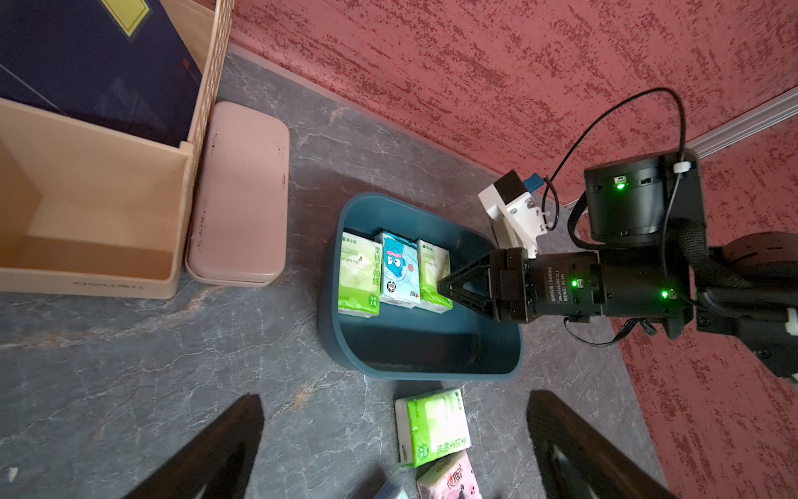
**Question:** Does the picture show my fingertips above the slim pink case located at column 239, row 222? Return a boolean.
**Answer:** False.

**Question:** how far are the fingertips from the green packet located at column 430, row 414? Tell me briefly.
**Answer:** 8.2 inches, roughly.

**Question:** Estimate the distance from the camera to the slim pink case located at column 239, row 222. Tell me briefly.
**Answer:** Maybe 9.2 inches.

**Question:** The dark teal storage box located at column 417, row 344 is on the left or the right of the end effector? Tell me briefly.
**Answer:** Pretty sure it's right.

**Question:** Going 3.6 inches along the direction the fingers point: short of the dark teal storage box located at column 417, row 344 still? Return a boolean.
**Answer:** True

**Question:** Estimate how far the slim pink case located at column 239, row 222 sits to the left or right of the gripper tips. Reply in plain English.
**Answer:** Roughly 5.1 inches left for the slim pink case located at column 239, row 222.

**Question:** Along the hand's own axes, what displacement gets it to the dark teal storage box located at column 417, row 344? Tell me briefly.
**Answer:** You'd move 1.0 inches right, 5.9 inches down and 7.0 inches forward.

